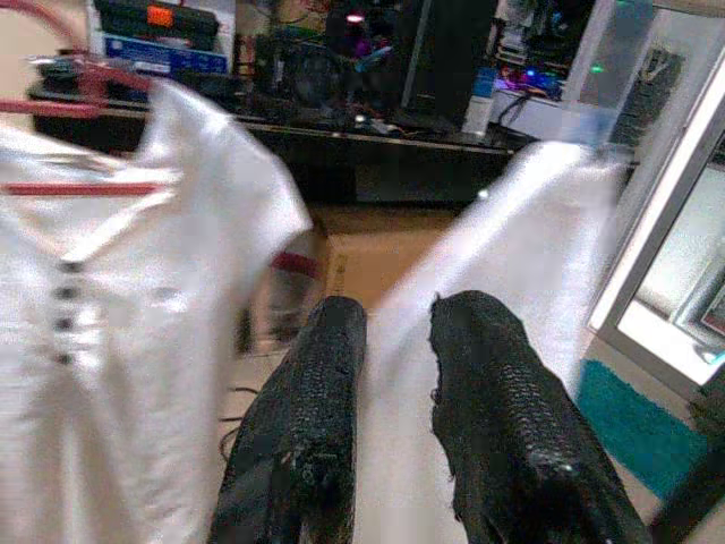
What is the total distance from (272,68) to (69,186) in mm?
836

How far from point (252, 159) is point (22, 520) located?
1.279ft

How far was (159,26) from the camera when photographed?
3.703ft

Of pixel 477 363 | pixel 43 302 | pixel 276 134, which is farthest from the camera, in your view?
pixel 276 134

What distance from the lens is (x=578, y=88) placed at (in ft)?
3.627

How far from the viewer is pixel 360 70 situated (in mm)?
1013

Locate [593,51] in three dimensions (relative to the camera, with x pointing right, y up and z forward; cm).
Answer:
(54.1, 50.5, 107.5)

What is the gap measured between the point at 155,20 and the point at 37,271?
101.0cm

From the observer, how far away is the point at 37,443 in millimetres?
399

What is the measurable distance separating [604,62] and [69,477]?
50.39 inches

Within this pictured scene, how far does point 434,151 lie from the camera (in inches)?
40.13

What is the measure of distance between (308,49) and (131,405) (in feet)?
2.978

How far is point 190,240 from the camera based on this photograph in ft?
1.361

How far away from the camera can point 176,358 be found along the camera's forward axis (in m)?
0.452

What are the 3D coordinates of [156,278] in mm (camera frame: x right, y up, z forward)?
(-182, -10, 411)

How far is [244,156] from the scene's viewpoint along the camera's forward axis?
418mm

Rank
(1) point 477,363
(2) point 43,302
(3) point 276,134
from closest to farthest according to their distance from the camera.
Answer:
(1) point 477,363, (2) point 43,302, (3) point 276,134

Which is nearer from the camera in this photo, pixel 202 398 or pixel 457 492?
pixel 457 492

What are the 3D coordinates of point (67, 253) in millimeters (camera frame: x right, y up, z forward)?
(-231, 11, 361)

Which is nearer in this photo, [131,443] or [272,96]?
[131,443]

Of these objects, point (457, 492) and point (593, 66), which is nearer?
point (457, 492)

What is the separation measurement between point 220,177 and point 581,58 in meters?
1.016

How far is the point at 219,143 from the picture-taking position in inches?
15.69
